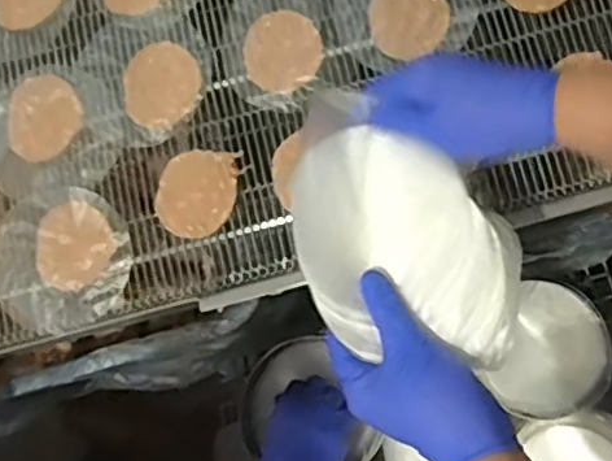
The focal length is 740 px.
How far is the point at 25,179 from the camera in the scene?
2.176 ft

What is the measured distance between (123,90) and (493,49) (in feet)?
1.044

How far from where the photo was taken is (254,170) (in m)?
0.627

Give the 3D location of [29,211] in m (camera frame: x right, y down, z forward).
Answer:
(-0.228, -0.019, 0.659)

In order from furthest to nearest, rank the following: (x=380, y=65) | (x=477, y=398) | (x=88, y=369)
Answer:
(x=88, y=369), (x=380, y=65), (x=477, y=398)

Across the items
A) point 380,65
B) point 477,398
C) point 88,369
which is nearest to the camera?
point 477,398

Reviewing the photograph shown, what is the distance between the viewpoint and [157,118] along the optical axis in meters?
0.645

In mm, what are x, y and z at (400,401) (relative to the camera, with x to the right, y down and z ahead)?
(58, 103, 458)

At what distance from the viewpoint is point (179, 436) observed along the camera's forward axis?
1.624 meters

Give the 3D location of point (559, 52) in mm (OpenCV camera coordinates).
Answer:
(209, -146, 577)

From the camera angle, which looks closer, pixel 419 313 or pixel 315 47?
pixel 419 313

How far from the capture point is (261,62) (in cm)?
62.9

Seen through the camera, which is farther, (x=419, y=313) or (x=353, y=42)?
(x=353, y=42)

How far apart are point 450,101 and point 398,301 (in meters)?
0.133

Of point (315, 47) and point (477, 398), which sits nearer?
point (477, 398)

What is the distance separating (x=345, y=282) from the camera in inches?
18.81

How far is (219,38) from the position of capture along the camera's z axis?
0.644 m

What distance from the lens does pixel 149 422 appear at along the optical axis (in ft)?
5.283

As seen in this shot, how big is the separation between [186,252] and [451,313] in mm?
256

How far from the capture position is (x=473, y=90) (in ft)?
1.435

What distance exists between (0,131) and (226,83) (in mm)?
200

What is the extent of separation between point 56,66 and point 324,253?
34.0 centimetres

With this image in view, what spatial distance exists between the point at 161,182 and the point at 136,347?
0.662 ft
